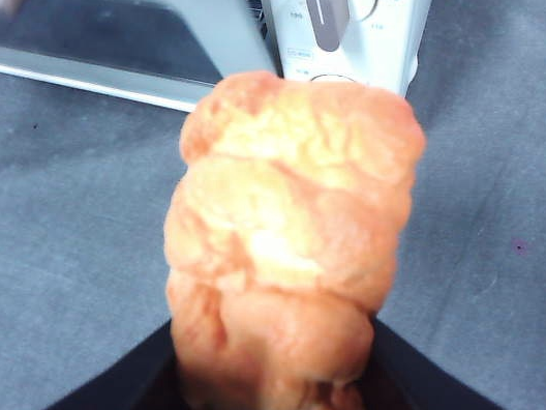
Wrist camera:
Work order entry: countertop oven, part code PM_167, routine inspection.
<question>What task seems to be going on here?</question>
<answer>Gripping and moving a food item</answer>
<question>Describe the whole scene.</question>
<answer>A golden-brown, lumpy piece of what looks like bread is held close to the camera, with dark gripper fingers partly visible at the bottom edge. Behind it is a grey surface. At the top stands a white appliance with a control panel and what looks like an open door.</answer>
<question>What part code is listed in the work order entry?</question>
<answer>PM_167</answer>
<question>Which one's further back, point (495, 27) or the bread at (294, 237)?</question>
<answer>Point (495, 27).</answer>
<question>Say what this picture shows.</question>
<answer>A close-up of a bread-like item in a gripper above a grey surface, with a white appliance behind it.</answer>
